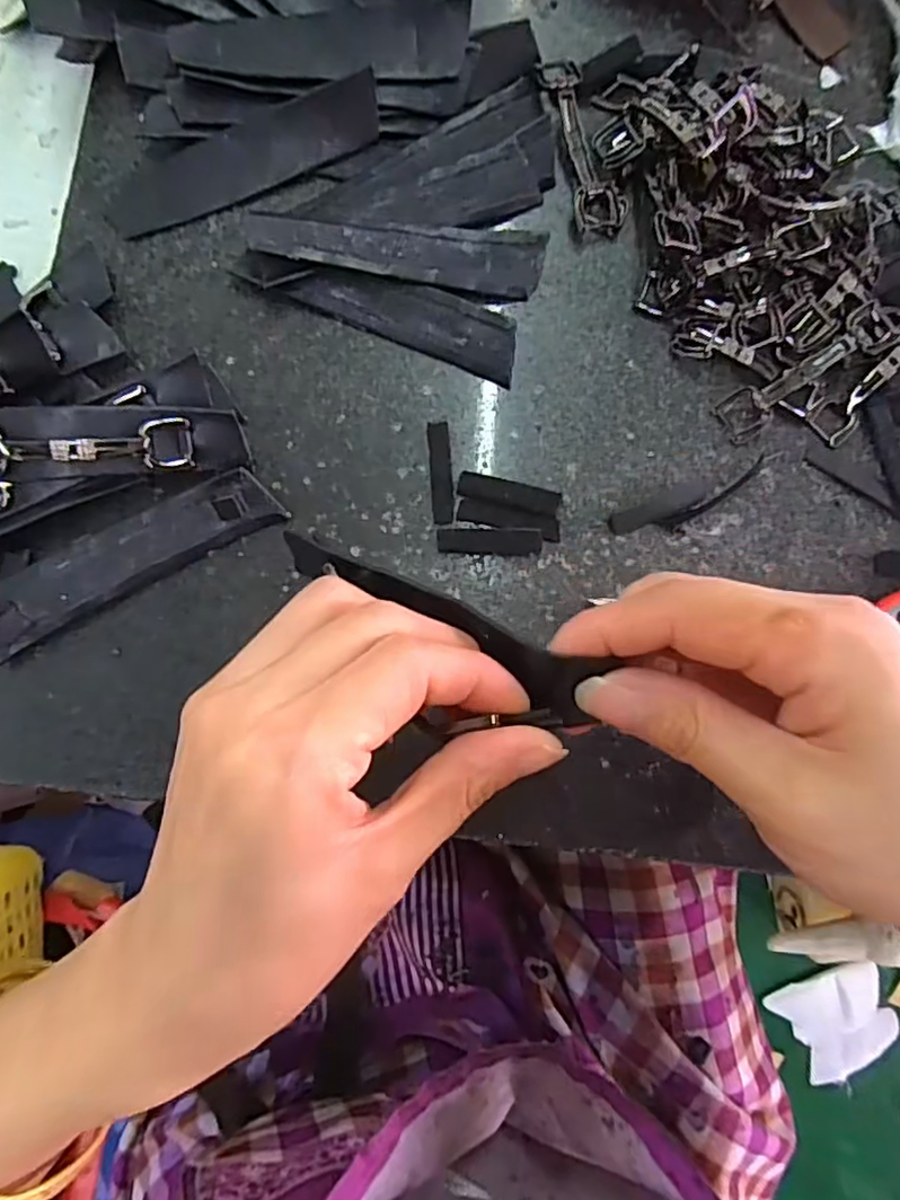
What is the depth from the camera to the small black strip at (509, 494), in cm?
26.1
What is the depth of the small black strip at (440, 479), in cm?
26.2
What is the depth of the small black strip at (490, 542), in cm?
26.0
